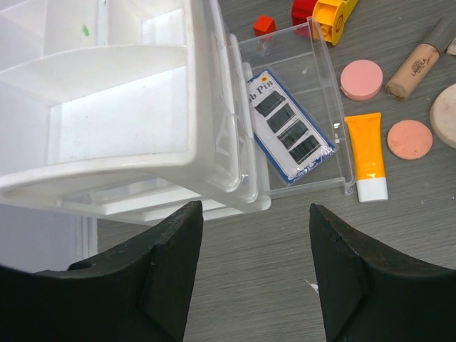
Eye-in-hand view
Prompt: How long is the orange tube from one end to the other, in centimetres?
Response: 11.6

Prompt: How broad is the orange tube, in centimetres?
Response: 3.5

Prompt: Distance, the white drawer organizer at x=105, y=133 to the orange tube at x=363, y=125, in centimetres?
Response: 30.4

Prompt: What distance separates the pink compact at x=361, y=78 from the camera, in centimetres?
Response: 41.5

